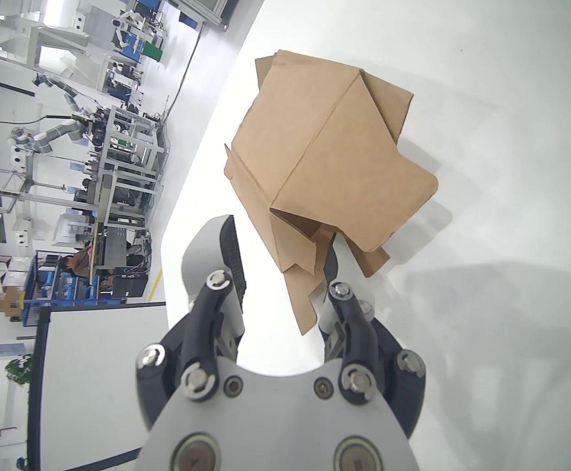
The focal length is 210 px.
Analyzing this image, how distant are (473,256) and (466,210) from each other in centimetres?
2.3

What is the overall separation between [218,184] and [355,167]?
25.7cm

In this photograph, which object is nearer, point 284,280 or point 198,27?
point 284,280

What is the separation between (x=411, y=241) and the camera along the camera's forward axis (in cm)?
12.1

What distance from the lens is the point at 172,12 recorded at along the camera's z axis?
15.886 ft

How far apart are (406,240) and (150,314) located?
70.7cm

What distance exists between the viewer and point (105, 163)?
10.172 feet

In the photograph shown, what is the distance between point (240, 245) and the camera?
0.254 metres

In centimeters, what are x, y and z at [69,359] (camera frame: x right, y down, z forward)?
(-46.7, 27.1, 43.7)

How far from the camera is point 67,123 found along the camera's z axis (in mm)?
2456

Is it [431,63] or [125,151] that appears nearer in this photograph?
[431,63]

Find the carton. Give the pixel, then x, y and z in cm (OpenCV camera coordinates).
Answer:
[330,164], at (2.5, -3.5, 10.1)

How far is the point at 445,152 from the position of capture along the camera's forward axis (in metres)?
0.114

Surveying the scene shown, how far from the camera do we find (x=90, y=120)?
9.050 feet

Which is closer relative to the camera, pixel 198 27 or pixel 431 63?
pixel 431 63

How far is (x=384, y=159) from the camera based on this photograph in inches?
3.37

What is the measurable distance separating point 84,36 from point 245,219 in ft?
30.193

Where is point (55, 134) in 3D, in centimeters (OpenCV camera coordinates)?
(-269.0, -124.3, 234.8)
